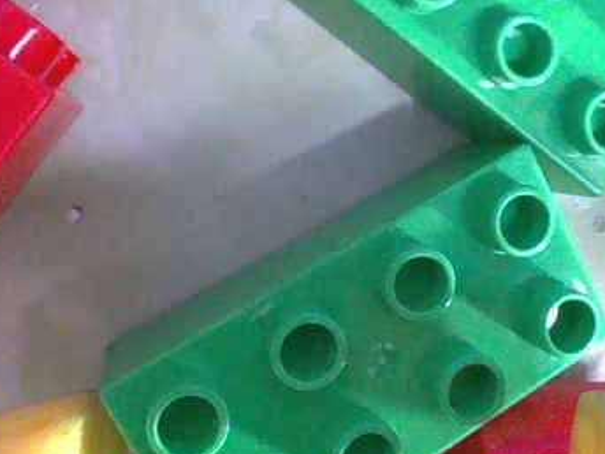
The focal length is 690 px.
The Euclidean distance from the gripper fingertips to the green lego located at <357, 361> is 0.009 metres.
